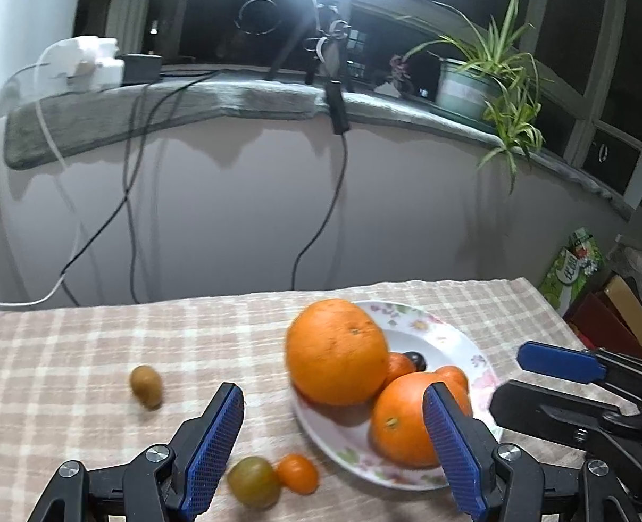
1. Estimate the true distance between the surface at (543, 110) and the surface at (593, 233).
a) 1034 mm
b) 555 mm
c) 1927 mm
a
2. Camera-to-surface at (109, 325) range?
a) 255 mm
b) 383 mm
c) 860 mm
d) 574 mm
a
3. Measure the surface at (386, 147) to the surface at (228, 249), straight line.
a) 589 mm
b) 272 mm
b
